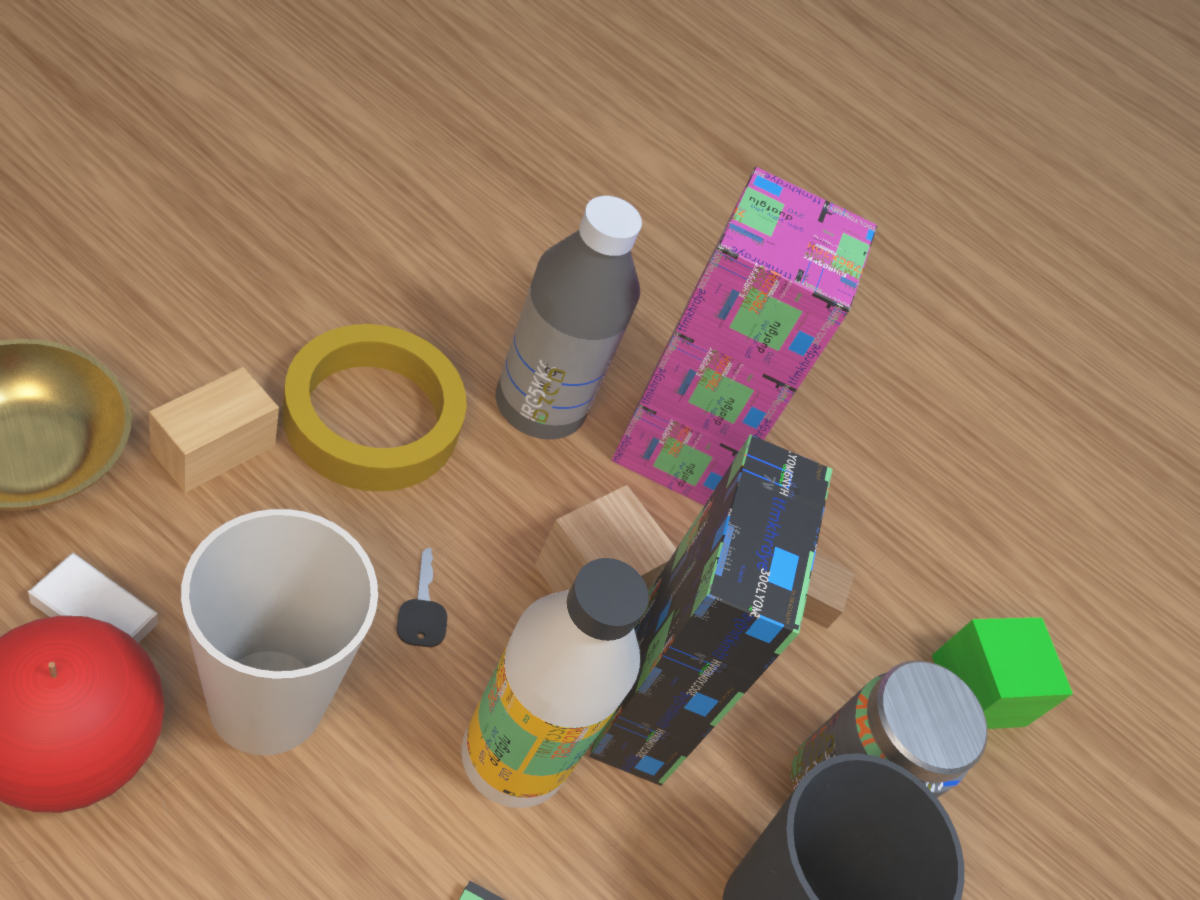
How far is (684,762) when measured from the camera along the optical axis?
623mm

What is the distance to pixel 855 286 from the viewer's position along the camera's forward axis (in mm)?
588

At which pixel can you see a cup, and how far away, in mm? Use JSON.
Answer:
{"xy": [275, 621], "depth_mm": 572}

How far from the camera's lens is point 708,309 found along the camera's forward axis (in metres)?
0.608

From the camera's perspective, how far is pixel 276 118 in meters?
0.814

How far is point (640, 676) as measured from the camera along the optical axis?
0.552m

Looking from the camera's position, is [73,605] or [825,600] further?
[825,600]

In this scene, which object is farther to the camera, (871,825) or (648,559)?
(648,559)

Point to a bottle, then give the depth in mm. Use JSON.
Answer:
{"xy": [556, 685], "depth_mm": 485}

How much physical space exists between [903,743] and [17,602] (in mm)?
426

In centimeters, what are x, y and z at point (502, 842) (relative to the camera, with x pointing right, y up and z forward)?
(-4.7, -18.9, 57.3)

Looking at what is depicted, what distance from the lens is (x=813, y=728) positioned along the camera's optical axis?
2.152ft

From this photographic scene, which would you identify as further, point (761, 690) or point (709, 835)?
point (761, 690)

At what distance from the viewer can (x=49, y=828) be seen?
52.1cm

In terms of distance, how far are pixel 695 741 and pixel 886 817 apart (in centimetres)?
9.4

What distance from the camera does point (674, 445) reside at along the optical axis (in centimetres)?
69.3

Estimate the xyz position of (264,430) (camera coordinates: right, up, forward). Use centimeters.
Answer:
(-18.2, 1.1, 64.3)

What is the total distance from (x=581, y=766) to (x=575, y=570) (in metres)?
0.101

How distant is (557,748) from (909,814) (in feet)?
0.534
